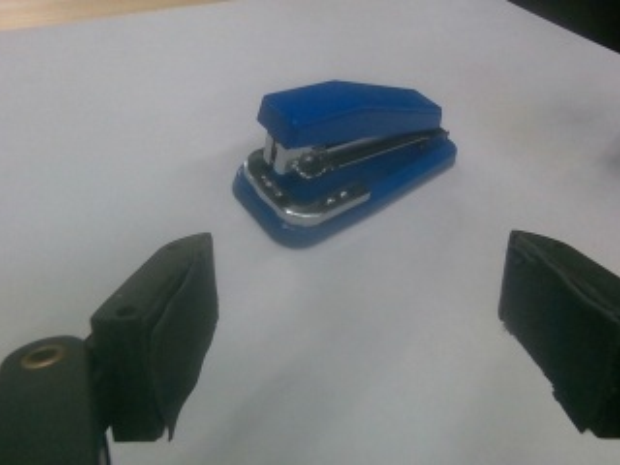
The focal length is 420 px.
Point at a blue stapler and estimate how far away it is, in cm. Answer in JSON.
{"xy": [359, 144], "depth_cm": 21.0}
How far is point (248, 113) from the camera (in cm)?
26.2
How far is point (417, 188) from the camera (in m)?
0.240
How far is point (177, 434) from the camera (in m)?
0.137
